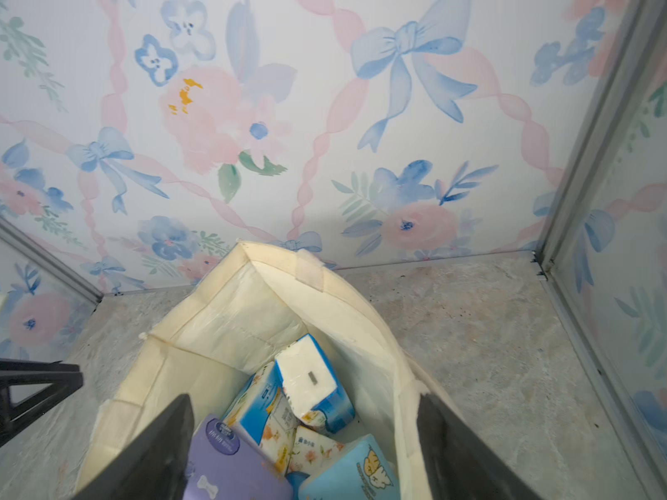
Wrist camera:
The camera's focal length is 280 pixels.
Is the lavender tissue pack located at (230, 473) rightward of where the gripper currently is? no
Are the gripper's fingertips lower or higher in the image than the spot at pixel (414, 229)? lower
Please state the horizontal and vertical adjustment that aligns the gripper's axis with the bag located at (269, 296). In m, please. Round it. 0.06 m left / 0.15 m down
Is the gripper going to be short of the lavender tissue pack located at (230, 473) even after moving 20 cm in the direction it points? no
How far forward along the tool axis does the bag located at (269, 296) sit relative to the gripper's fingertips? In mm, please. about 269 mm
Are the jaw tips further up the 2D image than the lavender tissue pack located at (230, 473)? yes
